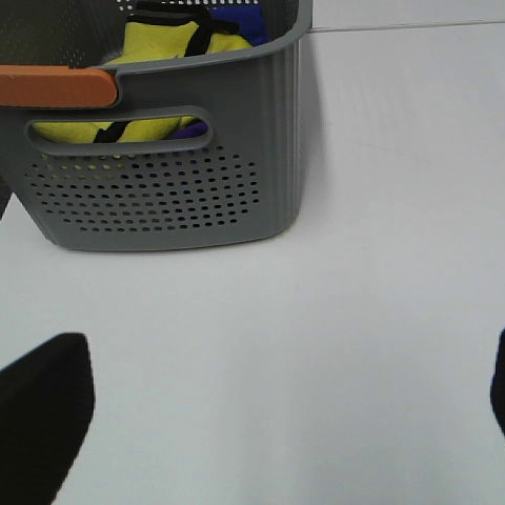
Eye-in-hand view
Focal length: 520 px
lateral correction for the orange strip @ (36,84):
13.9 cm to the left.
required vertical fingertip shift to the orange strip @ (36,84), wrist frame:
4.4 cm up.
